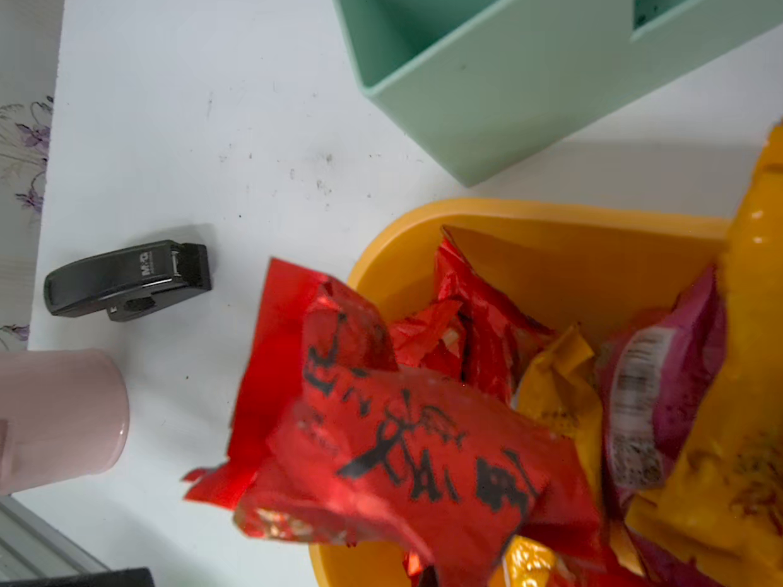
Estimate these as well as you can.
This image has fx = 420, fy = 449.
If you measured the black stapler with a tape, what would you get along its longest side? Answer in millimetres.
Approximately 111 millimetres

Tell me the distance between the camera and the black stapler. Answer in millimetres.
Approximately 262 millimetres

